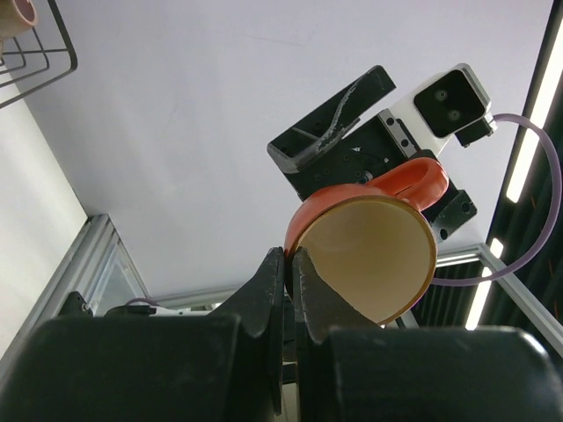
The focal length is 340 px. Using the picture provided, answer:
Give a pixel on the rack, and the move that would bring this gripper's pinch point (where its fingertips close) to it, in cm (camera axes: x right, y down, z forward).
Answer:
(40, 56), offset (-40.2, -27.1, 40.4)

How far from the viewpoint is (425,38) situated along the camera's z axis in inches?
23.92

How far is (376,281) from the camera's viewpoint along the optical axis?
15.3 cm

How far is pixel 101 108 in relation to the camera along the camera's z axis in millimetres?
619

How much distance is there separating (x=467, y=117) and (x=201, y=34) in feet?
1.557

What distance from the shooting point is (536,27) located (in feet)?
2.030

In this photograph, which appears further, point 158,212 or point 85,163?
point 158,212

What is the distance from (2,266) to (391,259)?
521 mm

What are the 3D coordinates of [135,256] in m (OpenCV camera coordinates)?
(-0.360, 0.108, 0.821)

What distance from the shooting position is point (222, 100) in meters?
0.635

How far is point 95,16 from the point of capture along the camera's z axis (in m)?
0.539

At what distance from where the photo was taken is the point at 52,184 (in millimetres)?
583

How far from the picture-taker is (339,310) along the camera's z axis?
0.265ft

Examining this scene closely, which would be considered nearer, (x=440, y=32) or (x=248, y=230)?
(x=440, y=32)

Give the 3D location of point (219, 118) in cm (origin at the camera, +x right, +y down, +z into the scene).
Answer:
(-12.6, -17.7, 65.3)

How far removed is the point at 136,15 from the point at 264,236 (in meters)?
0.506

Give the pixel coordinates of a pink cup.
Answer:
(16,16)

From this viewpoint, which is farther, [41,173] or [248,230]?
[248,230]

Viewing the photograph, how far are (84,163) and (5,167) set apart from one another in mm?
194
